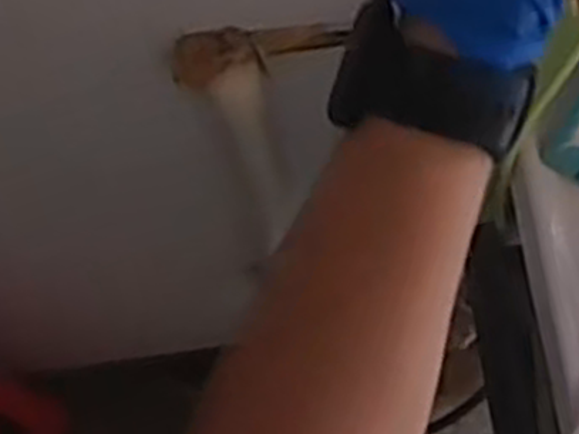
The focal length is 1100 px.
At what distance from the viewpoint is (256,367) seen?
34.4 centimetres

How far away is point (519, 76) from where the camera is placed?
1.052 feet

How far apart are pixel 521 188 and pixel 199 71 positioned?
0.219m

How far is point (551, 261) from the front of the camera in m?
0.607

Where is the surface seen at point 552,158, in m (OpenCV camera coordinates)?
(0.151, -0.033, 0.627)

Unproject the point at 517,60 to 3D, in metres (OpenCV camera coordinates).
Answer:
(0.063, -0.043, 0.305)

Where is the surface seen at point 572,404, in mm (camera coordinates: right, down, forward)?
(149, 99, 572)

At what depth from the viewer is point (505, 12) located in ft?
0.991

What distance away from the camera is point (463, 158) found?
0.328 m

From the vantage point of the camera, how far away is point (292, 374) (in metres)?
0.342

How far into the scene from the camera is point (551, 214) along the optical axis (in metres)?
0.616

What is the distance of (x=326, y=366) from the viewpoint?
340 mm

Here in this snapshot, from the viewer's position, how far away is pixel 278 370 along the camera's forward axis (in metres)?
0.342
